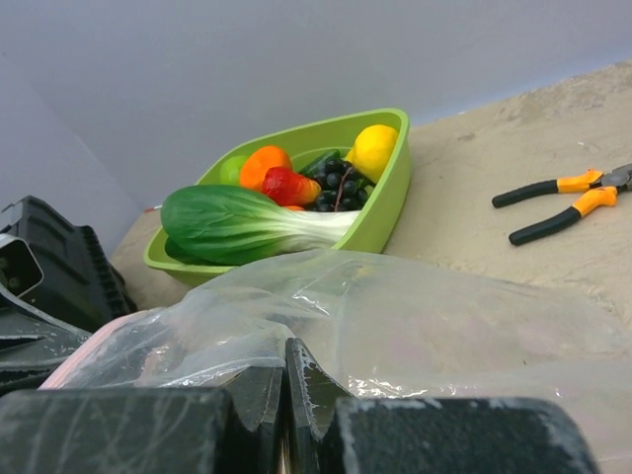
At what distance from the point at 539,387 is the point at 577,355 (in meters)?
0.048

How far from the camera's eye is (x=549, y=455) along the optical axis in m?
0.031

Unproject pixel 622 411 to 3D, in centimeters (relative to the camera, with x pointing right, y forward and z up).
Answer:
(18.6, 26.8, -10.6)

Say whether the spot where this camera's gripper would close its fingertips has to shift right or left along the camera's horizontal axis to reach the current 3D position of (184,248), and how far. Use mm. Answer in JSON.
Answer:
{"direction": "left", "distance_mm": 138}

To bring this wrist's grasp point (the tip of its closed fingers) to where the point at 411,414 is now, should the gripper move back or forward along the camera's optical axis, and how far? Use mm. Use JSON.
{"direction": "back", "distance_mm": 112}

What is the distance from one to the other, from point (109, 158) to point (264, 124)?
0.380 meters

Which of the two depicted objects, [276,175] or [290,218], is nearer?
[290,218]

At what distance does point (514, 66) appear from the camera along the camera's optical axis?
1.901 ft

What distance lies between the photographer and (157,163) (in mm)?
856

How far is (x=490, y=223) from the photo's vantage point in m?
0.443

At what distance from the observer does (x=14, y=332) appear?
22.4cm

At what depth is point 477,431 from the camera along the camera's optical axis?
33 mm

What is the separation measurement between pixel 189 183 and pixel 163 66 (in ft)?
0.811

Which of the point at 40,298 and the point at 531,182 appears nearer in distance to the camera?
the point at 40,298

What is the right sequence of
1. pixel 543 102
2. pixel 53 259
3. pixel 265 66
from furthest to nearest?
pixel 265 66
pixel 543 102
pixel 53 259

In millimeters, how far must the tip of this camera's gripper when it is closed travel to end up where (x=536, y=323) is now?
264

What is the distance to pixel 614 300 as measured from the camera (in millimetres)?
329

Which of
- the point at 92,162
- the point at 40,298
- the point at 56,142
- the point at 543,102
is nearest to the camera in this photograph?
the point at 40,298

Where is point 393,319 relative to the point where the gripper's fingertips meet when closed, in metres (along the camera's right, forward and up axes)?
(0.070, 0.189, -0.026)

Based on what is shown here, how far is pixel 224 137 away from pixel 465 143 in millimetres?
420

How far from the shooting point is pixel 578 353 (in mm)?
312

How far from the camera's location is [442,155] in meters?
0.565

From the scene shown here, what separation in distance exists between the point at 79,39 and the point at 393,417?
2.803 feet

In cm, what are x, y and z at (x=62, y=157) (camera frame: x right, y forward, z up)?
(-50.8, 82.8, 16.0)

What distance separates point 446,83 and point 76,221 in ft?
2.372

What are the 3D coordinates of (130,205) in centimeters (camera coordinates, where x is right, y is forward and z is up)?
(-42.4, 95.5, 7.1)

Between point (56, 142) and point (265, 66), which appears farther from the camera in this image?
point (56, 142)
